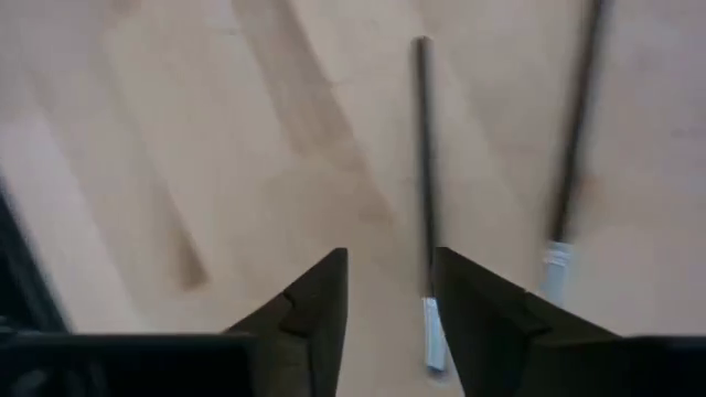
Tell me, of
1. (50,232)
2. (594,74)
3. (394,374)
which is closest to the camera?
(594,74)

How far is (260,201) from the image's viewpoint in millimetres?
171

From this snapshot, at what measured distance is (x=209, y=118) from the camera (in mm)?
174

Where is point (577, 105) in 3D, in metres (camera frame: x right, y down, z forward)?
(0.085, -0.037, 0.136)

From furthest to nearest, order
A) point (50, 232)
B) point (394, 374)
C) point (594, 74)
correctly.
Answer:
1. point (50, 232)
2. point (394, 374)
3. point (594, 74)

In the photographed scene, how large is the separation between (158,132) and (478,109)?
0.153 m

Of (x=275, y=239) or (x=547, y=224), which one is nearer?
(x=547, y=224)

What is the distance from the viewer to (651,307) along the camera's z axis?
136 mm

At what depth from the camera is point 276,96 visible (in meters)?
0.165

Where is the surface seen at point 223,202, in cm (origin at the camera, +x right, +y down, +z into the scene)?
(-6.4, 0.1, 17.5)

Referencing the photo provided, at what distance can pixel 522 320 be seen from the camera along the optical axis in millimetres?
63

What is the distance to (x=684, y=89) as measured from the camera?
0.422ft

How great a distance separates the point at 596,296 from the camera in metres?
0.140

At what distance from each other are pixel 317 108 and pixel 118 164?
0.113 metres

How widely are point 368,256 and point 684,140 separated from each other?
0.126 m

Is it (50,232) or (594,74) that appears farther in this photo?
(50,232)

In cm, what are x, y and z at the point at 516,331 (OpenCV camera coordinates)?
(2.8, 2.2, 6.2)

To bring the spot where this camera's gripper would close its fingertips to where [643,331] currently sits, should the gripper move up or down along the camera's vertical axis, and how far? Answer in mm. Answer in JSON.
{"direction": "down", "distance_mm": 32}

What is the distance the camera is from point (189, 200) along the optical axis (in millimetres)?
180

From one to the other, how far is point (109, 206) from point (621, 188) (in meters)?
0.239

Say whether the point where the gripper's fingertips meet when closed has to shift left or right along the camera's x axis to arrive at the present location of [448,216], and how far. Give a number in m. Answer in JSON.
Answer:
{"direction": "right", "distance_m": 0.029}

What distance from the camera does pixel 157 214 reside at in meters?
0.185

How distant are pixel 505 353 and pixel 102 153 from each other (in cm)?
21.1

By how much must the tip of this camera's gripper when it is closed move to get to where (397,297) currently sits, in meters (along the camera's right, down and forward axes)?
(0.008, 0.024, 0.050)

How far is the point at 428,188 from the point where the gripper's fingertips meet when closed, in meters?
0.053

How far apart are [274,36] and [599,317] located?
0.181 m

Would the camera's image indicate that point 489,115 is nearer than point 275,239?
Yes
